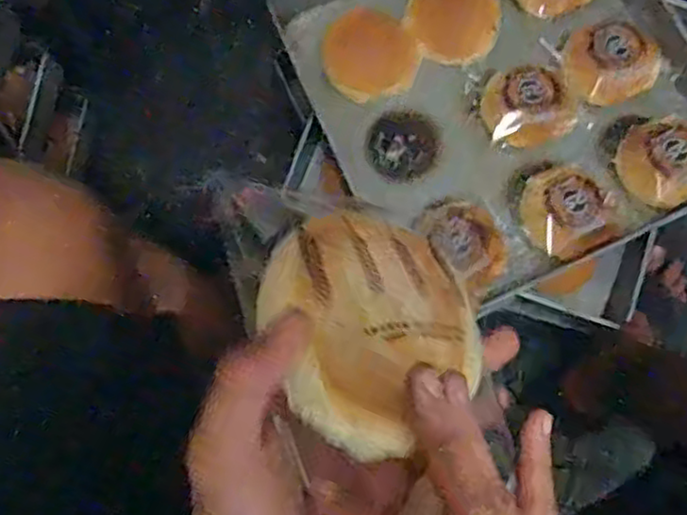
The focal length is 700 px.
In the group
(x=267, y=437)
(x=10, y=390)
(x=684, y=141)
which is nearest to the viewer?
(x=267, y=437)

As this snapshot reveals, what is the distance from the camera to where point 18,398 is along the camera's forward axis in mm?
625

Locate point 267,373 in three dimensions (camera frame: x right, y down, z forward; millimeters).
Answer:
(-27, 42, 257)

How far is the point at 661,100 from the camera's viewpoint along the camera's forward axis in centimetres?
76.7

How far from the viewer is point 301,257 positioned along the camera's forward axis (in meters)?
0.295

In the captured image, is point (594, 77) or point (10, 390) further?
point (594, 77)

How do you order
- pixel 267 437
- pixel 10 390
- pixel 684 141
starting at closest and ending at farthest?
1. pixel 267 437
2. pixel 10 390
3. pixel 684 141

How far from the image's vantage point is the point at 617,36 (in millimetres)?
759

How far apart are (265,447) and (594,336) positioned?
71.1 centimetres

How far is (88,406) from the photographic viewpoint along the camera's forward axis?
65.4cm

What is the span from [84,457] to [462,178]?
47.0 centimetres

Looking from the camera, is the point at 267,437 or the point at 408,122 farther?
the point at 408,122

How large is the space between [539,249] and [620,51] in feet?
0.805

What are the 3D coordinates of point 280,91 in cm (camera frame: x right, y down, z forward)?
(-7.1, -19.0, 79.3)

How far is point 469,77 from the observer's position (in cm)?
78.6

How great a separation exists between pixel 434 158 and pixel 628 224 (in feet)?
0.710

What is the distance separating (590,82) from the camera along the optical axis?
30.23 inches

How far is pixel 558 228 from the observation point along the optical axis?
2.367 ft

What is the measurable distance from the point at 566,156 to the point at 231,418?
60.7cm

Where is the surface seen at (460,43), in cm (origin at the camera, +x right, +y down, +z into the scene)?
(13.6, -24.8, 79.5)

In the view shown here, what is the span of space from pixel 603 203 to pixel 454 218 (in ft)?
0.532

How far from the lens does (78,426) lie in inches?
25.70

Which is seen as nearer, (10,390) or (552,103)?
(10,390)
